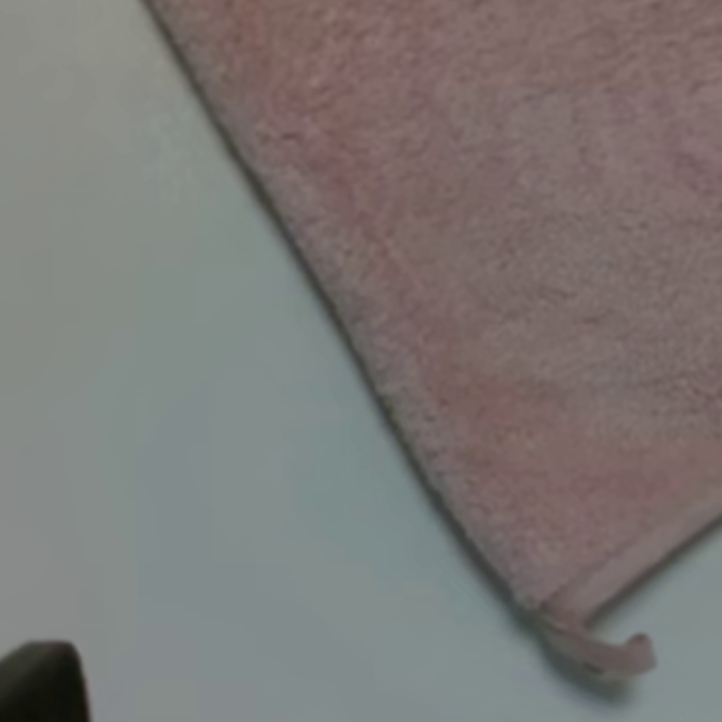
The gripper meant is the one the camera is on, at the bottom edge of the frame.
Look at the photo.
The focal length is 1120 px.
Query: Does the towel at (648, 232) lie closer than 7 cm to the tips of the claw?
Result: No
